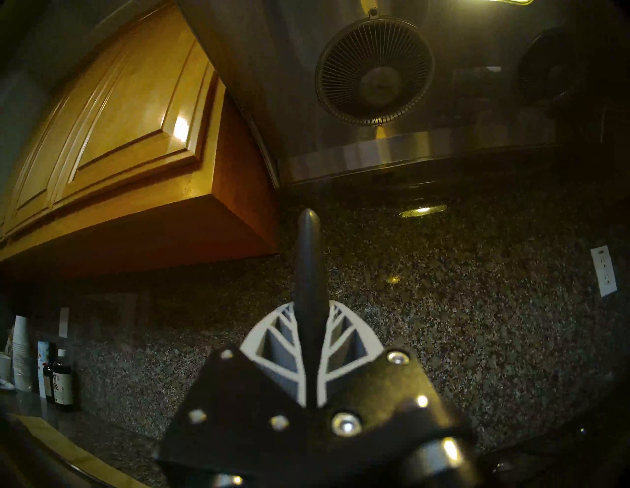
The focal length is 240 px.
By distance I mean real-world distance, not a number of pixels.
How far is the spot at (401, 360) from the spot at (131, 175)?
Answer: 44.9 centimeters
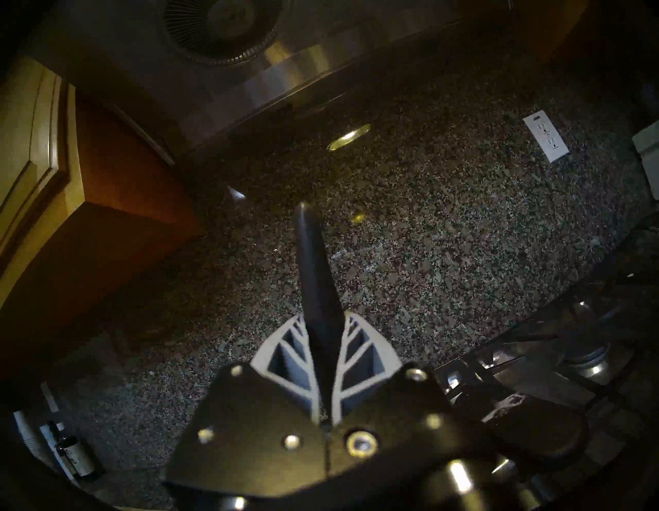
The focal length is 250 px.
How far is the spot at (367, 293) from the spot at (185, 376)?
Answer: 43.8 centimeters
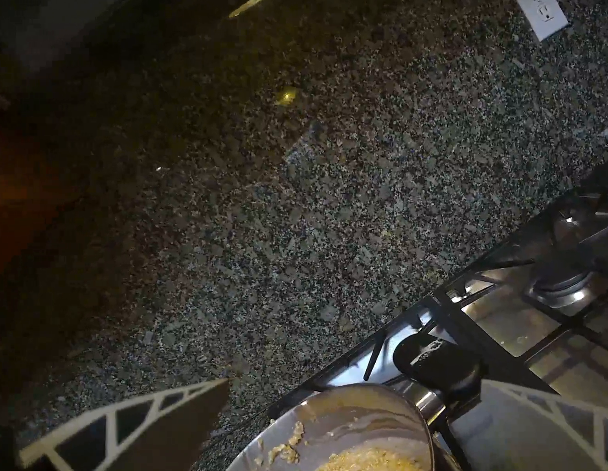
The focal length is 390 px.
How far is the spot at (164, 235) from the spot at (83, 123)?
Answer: 19.8 centimeters
